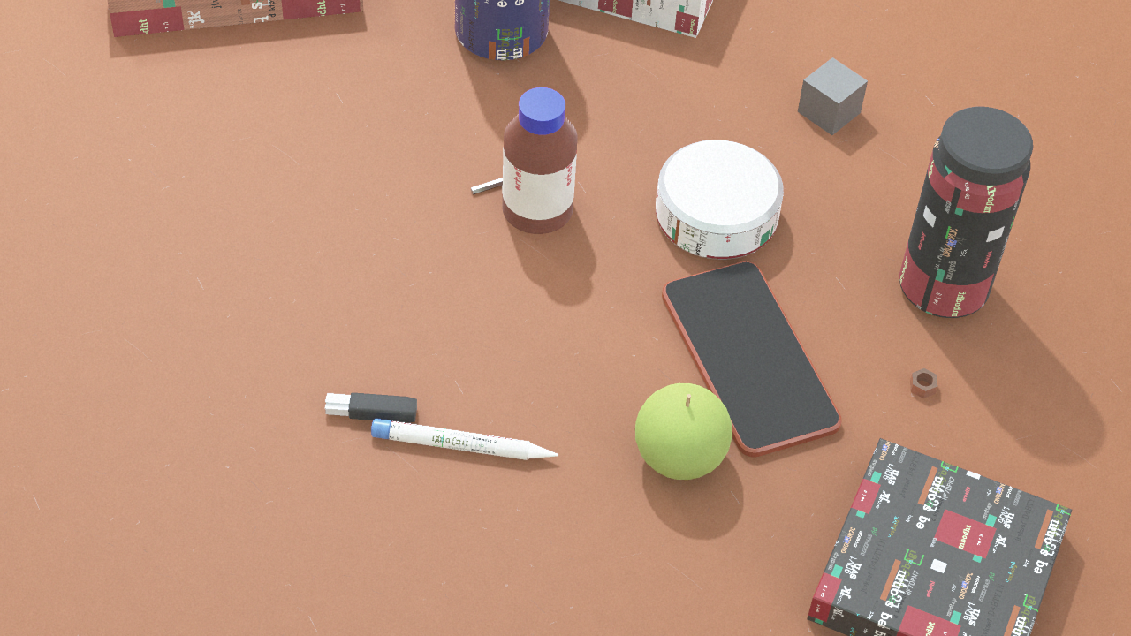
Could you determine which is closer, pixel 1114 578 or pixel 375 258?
pixel 1114 578

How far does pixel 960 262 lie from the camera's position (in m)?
1.287

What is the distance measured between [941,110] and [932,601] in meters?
0.429

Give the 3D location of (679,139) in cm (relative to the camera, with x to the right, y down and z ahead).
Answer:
(8.1, -12.7, 143.1)

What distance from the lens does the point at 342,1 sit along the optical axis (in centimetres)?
148.5

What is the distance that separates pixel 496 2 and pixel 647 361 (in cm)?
29.3

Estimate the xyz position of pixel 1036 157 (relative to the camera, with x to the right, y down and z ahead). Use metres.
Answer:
(0.335, -0.114, 1.433)

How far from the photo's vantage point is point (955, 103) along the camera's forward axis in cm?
146.3

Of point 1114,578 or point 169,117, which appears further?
point 169,117

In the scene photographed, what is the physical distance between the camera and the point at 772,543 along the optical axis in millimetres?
1226

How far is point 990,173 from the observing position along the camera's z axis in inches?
48.18

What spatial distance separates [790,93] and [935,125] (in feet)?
0.350

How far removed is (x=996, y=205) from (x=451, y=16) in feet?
1.509

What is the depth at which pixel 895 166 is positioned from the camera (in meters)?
1.423

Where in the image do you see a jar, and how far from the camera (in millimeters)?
[966,211], 1250 millimeters

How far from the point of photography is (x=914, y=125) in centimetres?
144.8

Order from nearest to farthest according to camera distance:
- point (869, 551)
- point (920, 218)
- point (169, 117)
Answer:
1. point (869, 551)
2. point (920, 218)
3. point (169, 117)

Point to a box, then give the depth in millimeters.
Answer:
(937, 553), 1195 millimeters

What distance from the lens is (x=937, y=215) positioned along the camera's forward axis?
1.268 meters
